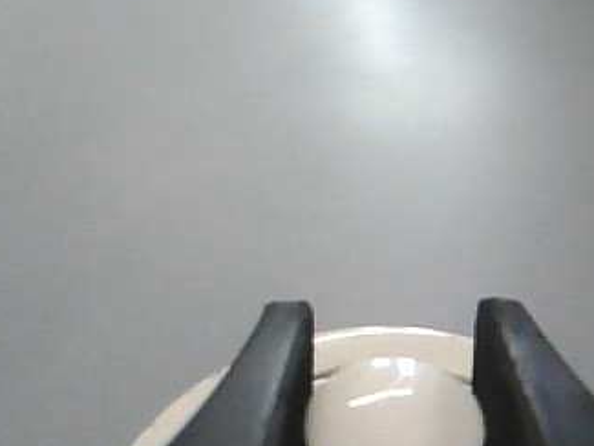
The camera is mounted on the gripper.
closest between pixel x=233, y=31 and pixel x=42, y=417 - Pixel x=42, y=417.
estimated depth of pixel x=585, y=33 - 2.02 metres.
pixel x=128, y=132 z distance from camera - 1.84 metres.
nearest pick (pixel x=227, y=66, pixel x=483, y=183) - Pixel x=483, y=183.
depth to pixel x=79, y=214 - 1.67 metres.
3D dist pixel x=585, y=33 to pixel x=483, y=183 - 0.62 metres.
